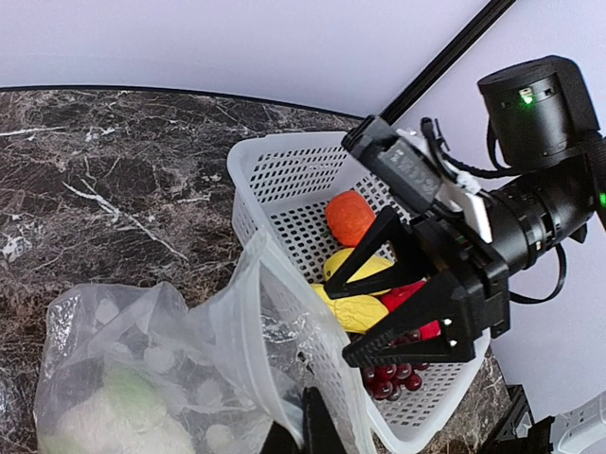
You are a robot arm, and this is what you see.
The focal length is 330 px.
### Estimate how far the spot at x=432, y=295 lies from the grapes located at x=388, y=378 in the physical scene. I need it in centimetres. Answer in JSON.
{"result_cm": 18.8}

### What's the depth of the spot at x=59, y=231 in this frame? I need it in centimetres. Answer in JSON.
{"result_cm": 27.3}

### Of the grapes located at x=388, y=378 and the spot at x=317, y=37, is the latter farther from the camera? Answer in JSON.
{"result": true}

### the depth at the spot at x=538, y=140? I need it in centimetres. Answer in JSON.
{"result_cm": 14.7}

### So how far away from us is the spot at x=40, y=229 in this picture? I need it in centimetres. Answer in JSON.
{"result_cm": 26.2}

